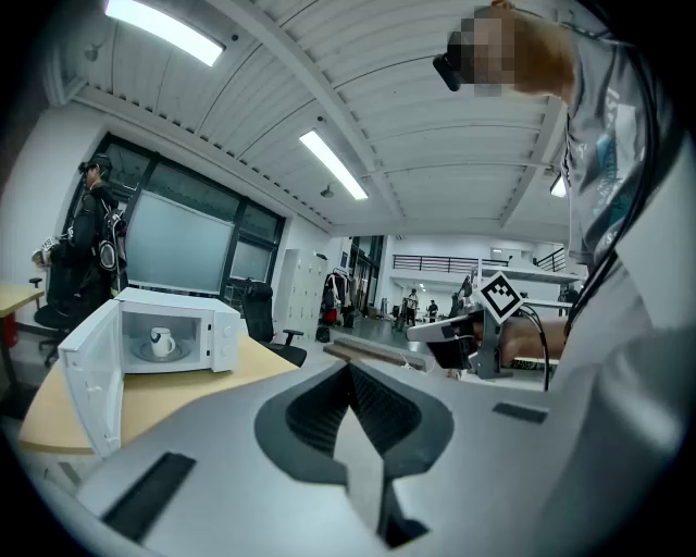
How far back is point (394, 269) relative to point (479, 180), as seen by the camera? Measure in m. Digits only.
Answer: 4.24
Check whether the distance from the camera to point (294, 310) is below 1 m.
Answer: No
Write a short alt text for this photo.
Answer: Fisheye view of a robotics workspace
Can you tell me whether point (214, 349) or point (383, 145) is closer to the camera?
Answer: point (214, 349)
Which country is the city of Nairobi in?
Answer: Nairobi is in Kenya.
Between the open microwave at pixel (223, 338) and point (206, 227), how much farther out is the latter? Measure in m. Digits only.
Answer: 1.60
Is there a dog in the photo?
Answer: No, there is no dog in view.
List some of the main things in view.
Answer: Microwave, mug, table, office chair, lockers, people, ceiling lights, gripper
